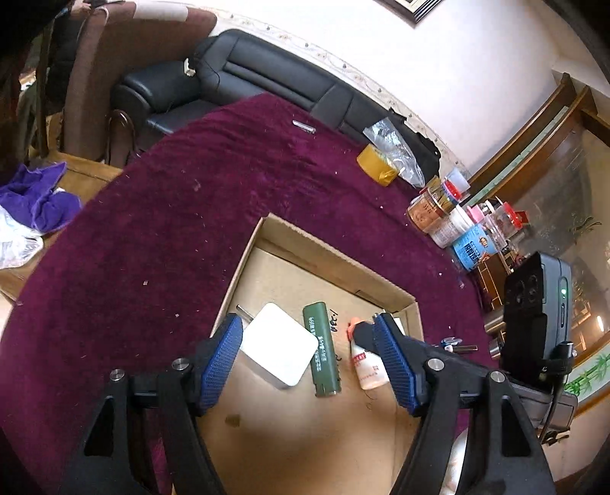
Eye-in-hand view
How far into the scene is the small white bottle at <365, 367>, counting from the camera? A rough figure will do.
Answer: 0.18 meters.
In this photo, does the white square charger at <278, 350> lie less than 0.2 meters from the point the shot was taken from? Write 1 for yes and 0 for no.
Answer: 1
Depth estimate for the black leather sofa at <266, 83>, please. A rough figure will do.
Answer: 1.06 meters.
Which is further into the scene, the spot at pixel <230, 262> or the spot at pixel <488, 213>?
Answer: The spot at pixel <488, 213>.
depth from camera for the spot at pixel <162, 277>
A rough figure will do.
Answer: 0.15 meters.
